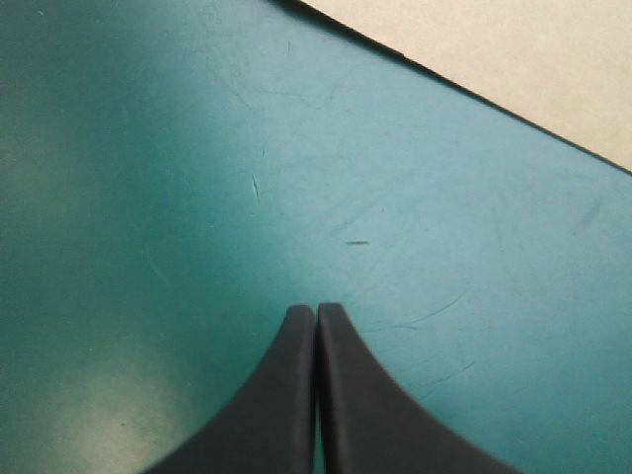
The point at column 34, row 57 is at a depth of 227 mm.
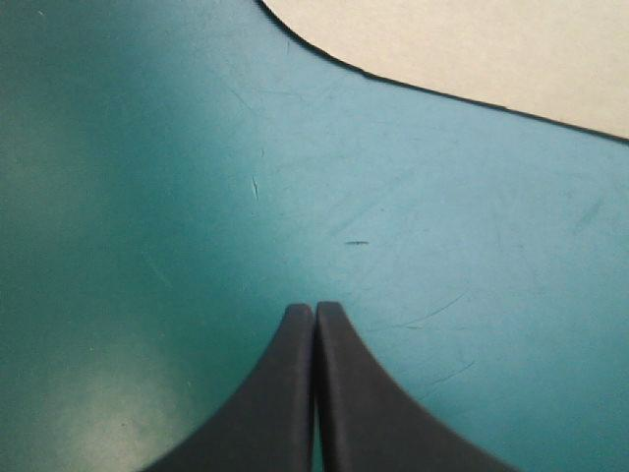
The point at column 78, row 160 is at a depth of 216 mm.
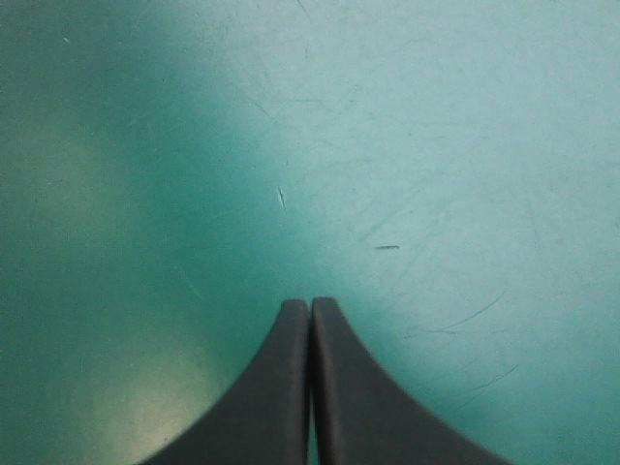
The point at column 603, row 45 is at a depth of 207 mm.
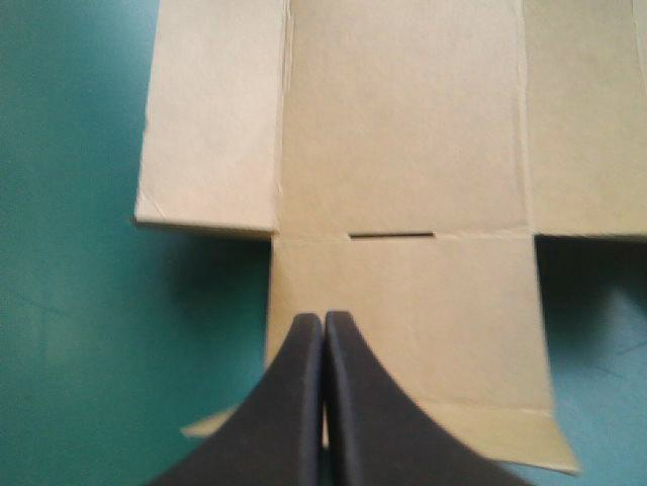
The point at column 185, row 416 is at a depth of 333 mm.
